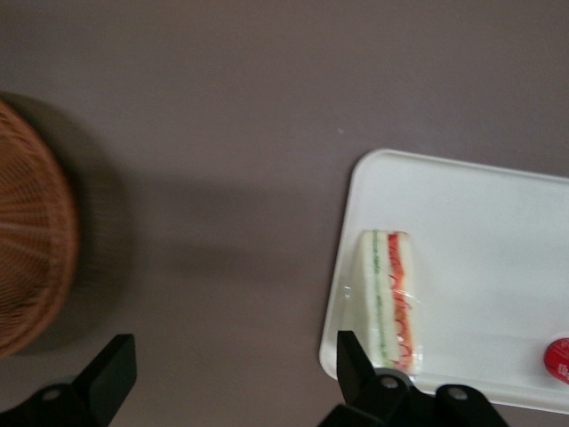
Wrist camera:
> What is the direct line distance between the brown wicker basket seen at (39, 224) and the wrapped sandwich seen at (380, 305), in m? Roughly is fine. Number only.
0.36
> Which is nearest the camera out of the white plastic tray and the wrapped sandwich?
wrapped sandwich
